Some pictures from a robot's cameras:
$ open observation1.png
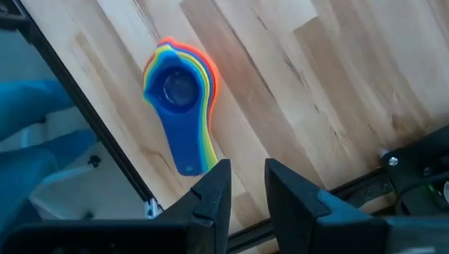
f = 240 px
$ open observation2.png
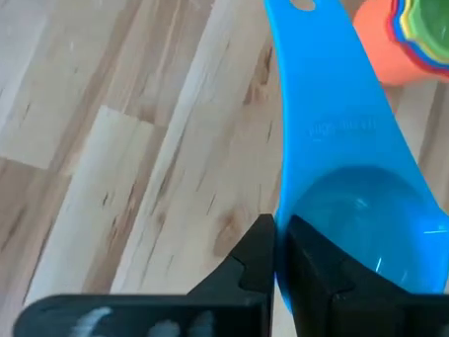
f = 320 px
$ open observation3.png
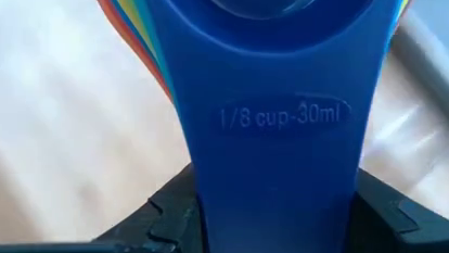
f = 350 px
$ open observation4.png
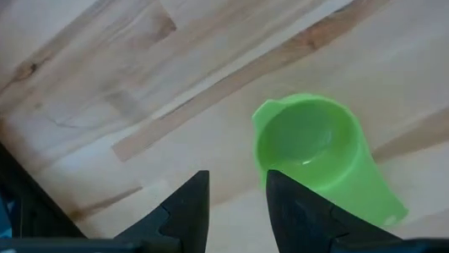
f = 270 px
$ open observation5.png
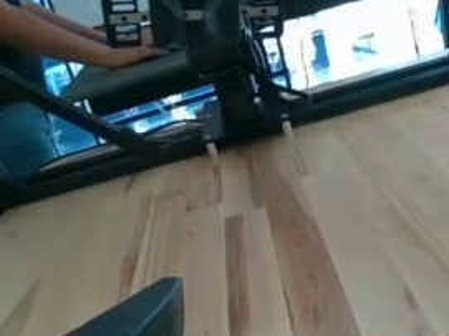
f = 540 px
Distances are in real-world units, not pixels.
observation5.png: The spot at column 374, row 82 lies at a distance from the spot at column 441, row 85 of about 0.095 metres.
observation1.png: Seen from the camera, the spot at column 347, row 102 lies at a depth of 0.291 metres.
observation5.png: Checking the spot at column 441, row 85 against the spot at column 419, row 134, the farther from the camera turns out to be the spot at column 441, row 85.
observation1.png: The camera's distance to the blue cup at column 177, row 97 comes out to 0.255 metres.
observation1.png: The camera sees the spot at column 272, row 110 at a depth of 0.308 metres.
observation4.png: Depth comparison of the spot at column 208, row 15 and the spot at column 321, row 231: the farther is the spot at column 208, row 15.
